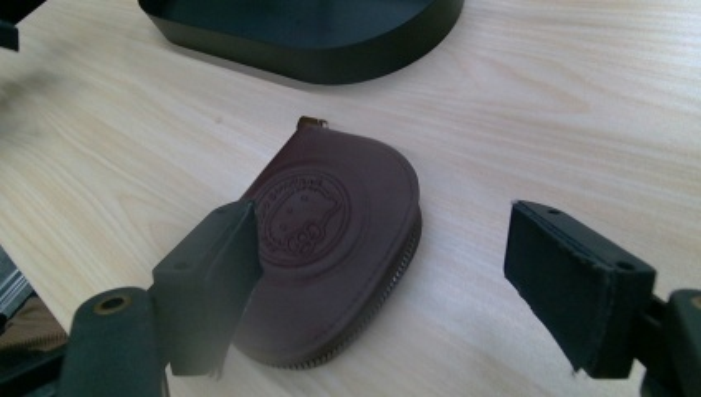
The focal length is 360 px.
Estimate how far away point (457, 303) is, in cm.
15.5
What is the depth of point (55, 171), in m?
0.270
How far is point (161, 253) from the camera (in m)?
0.206
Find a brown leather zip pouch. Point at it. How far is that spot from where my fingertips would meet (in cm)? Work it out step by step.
Where the fingertips would meet: at (378, 219), depth ≈ 11.2 cm
Brown leather zip pouch: at (334, 191), depth ≈ 16.5 cm
Forward = object depth − fingertip depth = 16.5 − 11.2 = 5.3 cm
Right of the fingertips ≈ -1.6 cm
Down from the fingertips ≈ -1.0 cm
Distance = √(forward² + right² + down²) = √(5.3² + (-1.6)² + (-1.0)²) = 5.6 cm
